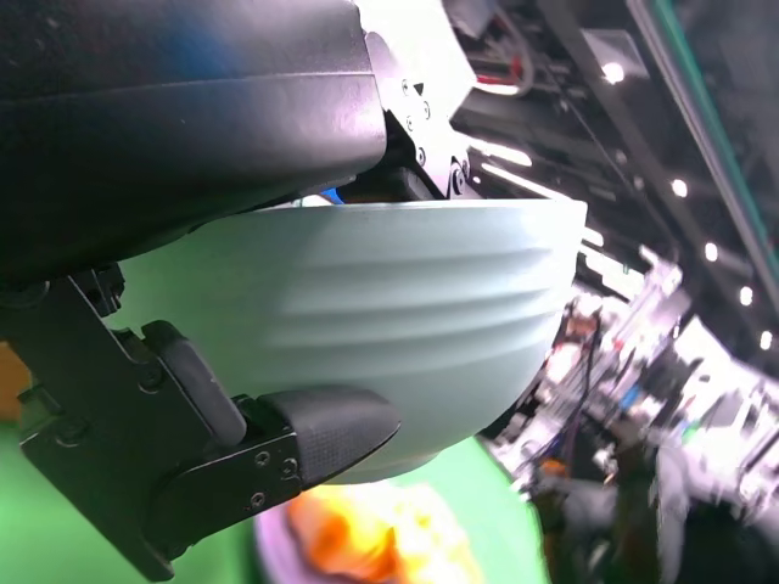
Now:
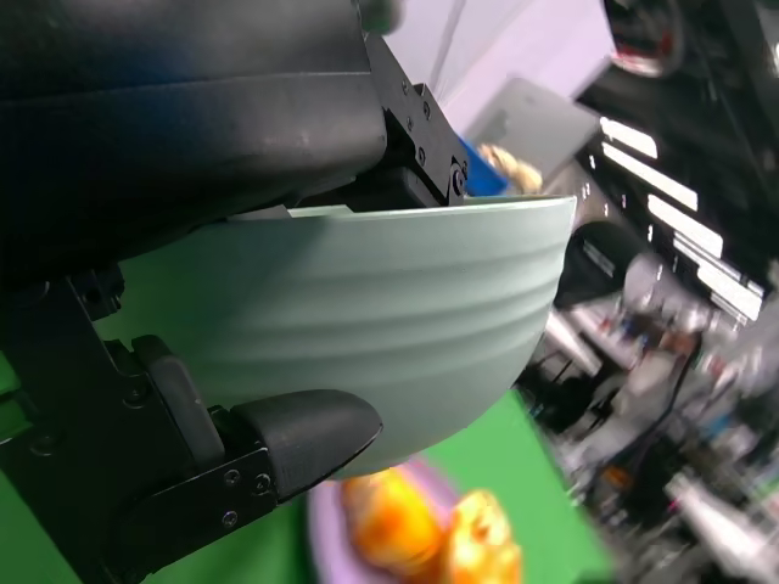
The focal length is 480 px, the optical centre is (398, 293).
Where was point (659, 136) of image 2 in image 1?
[528, 147]
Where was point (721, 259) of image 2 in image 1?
[602, 248]
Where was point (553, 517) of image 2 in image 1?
[495, 502]
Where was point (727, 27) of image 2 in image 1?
[562, 48]
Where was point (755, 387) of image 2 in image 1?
[654, 352]
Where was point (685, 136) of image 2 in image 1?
[550, 144]
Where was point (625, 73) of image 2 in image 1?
[486, 94]
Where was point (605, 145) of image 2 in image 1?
[484, 162]
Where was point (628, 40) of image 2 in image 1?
[484, 66]
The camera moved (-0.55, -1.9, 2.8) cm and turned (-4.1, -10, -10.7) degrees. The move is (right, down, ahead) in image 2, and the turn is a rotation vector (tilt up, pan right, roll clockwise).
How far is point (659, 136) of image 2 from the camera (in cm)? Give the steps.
In image 1: (528, 147)
Lens distortion: small
Corrected for the turn = (528, 147) rotated by (4.1, 10, 10.7) degrees = (659, 134)
Shift in y = 134 - 136 = -2 px, too small to triangulate
Depth by eye ~ 447.4 cm
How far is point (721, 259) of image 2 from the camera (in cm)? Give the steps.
In image 1: (602, 248)
Lens distortion: small
Corrected for the turn = (602, 248) rotated by (4.1, 10, 10.7) degrees = (720, 258)
Shift in x = 720 - 721 = -1 px, too small to triangulate
Depth by eye ~ 453.4 cm
